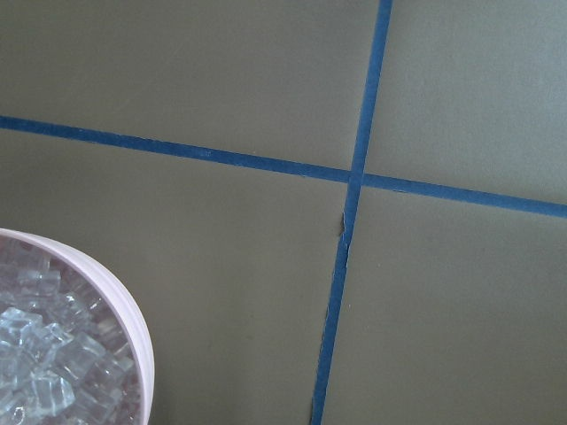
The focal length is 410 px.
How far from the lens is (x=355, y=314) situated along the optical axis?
329mm

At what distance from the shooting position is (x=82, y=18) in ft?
1.07

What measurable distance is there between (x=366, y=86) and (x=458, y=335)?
0.21 metres

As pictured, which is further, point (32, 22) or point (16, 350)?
point (32, 22)

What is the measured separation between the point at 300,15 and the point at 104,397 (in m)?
0.31

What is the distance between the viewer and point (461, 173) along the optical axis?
0.32m

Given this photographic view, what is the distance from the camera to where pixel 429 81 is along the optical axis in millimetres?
323

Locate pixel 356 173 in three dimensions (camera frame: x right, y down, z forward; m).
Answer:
(0.057, -0.030, 0.326)

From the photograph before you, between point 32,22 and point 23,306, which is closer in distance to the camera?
point 23,306

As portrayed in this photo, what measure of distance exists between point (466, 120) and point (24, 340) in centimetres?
35.7

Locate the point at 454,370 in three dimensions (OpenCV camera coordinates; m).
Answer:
(0.136, 0.128, 0.329)

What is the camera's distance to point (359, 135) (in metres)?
0.33

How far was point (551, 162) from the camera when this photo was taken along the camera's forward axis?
0.32 meters

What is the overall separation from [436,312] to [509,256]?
0.242ft

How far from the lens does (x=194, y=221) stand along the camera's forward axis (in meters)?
0.33

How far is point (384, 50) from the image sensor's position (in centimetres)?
32.3

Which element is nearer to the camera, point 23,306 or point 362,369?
point 23,306

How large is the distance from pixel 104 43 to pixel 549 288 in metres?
0.41

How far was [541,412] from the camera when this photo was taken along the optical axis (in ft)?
1.08

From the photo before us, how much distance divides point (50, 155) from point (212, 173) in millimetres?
131

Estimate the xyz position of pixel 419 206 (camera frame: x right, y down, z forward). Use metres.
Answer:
(0.107, -0.003, 0.326)
